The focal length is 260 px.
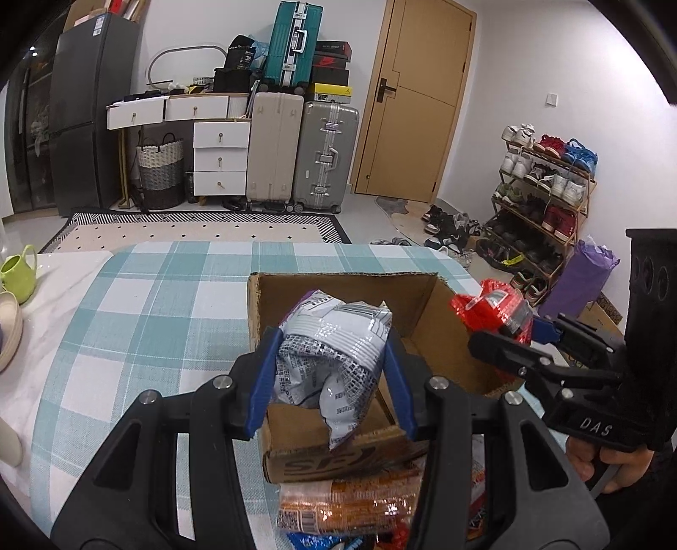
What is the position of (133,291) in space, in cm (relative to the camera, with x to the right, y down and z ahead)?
(-35.7, 4.9, 36.8)

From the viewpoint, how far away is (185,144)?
1.752 m

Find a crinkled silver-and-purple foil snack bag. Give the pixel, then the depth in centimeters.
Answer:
(334, 339), 11.0 centimeters

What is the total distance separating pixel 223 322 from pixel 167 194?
190.0 cm

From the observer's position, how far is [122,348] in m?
0.274

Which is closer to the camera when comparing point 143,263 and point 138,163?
point 143,263

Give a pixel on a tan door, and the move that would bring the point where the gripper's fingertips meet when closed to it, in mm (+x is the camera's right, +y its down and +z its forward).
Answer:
(413, 102), offset (926, -1885, 2320)

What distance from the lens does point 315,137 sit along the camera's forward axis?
65.64 inches

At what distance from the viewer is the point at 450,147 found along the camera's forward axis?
115.90 inches

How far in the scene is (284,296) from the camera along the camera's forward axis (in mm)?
286

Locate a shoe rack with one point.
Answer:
[546, 195]

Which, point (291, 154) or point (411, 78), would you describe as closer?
point (291, 154)

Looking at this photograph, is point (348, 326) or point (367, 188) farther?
point (367, 188)

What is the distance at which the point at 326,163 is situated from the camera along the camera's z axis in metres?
1.789

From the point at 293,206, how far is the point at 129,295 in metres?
1.650

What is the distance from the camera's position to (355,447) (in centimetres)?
13.5

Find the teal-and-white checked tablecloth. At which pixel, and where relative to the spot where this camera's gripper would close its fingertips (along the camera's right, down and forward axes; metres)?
(161, 305), offset (-0.284, 0.034, 0.233)

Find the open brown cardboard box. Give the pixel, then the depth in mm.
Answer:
(345, 457), 142 mm

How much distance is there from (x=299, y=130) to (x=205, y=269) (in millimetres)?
1486

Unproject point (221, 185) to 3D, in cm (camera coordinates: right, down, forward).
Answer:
(-82.9, -59.0, 177.6)

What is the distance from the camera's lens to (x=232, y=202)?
1871 millimetres

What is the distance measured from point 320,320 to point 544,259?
2.203 m

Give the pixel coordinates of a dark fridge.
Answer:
(81, 114)
